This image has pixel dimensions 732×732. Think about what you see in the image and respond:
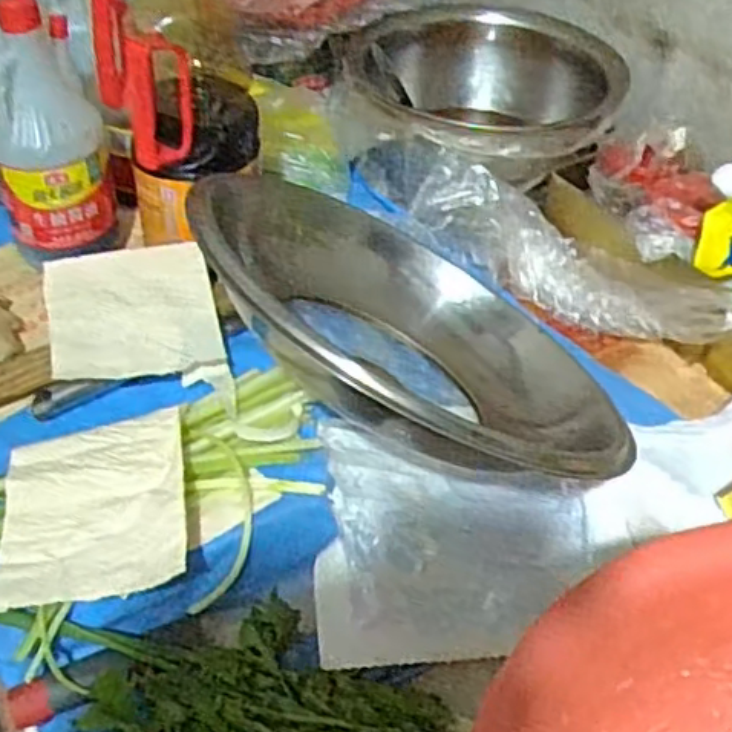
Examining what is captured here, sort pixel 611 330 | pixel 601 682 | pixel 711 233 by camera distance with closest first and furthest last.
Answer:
1. pixel 601 682
2. pixel 711 233
3. pixel 611 330

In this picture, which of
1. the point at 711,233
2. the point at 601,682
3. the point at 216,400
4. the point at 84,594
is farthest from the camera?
the point at 711,233

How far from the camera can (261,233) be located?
0.58 meters

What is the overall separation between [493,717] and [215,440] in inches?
11.64

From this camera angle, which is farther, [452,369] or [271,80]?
[271,80]

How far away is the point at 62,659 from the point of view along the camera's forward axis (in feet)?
1.75

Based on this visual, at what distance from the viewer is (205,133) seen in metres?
0.68

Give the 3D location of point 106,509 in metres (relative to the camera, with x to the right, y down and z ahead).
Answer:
(-0.157, 0.087, 0.544)

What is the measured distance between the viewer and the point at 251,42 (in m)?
0.91

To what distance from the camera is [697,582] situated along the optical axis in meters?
0.39

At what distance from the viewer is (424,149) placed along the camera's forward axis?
2.737 ft

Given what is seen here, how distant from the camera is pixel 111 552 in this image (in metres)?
0.55

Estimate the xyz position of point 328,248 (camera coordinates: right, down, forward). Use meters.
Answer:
(-0.026, -0.082, 0.631)

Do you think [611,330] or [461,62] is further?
[461,62]

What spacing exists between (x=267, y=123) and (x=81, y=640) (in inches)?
20.40

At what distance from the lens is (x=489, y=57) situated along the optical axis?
0.97 meters

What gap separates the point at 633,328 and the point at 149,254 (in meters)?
0.41

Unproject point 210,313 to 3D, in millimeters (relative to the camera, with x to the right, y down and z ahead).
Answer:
(-113, -38, 652)

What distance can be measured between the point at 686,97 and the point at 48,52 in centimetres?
59.2

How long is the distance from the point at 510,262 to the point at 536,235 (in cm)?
3.8

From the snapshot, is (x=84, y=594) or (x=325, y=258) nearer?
(x=84, y=594)

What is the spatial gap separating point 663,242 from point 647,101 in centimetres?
26.7

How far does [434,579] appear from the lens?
1.807 feet
